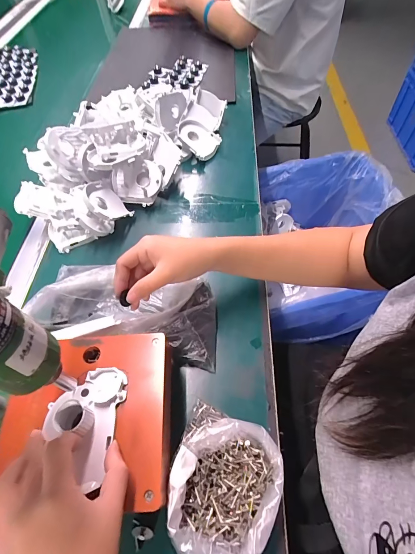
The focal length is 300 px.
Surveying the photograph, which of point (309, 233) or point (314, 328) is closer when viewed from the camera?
point (309, 233)

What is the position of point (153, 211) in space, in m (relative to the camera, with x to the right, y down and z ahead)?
(-0.093, -0.114, 0.517)

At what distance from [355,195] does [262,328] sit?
2.001 feet

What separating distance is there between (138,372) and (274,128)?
1.04m

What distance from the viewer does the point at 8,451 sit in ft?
0.86

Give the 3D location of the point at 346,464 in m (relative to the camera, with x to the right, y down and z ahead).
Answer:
(0.135, 0.182, 0.289)

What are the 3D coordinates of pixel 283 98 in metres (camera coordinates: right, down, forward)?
(0.257, -0.605, 1.011)

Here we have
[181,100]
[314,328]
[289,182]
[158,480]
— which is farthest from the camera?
[289,182]

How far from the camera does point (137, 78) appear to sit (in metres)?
1.00

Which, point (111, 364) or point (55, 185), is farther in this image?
point (55, 185)

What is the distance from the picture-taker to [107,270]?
1.340ft

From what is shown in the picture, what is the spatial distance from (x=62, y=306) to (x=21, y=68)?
0.77 metres

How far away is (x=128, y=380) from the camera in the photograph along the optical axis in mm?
294

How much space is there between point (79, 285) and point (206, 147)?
35.5cm

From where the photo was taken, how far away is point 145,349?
0.31 m

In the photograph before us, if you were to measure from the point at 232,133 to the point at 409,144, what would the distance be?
1.26 m

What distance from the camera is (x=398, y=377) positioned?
225mm

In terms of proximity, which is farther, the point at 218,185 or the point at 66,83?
the point at 66,83

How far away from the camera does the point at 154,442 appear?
271 millimetres

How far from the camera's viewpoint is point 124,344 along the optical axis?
31.5 centimetres

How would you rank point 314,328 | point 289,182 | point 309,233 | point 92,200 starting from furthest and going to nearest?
point 289,182, point 314,328, point 92,200, point 309,233

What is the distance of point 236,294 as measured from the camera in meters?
0.42

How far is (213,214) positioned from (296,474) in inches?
16.79
